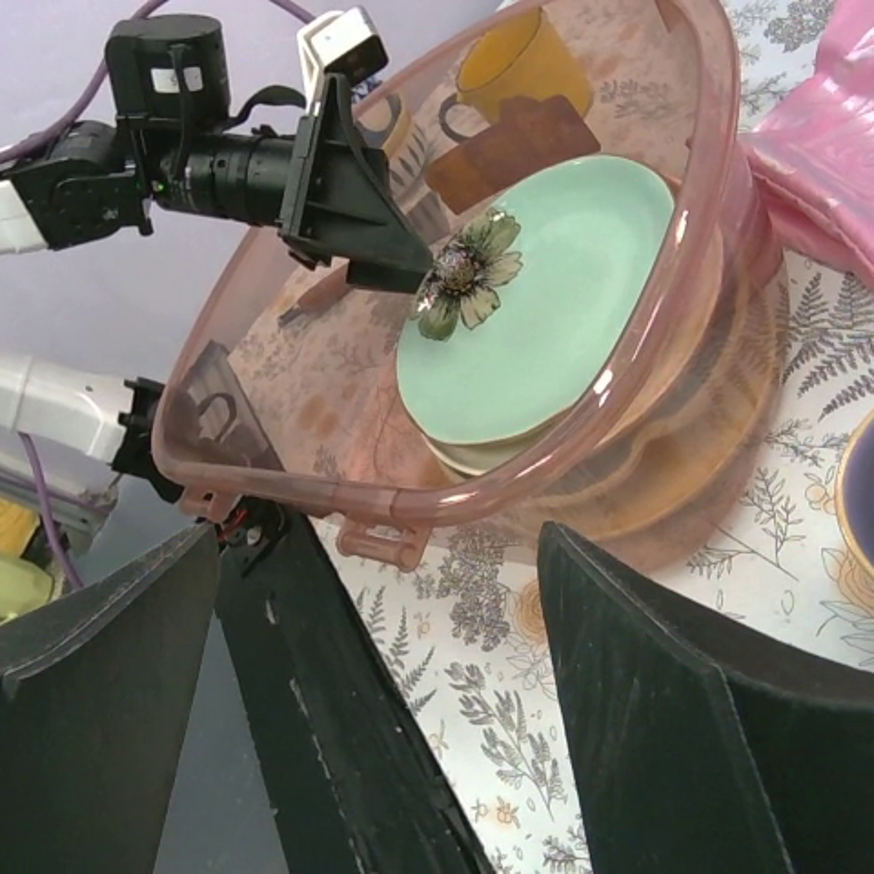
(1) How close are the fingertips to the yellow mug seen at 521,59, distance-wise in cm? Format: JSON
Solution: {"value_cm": 42.4}
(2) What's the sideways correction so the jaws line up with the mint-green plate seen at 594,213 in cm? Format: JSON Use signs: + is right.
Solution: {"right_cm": 12.7}
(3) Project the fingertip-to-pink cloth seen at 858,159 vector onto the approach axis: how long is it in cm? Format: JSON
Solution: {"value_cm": 29.0}
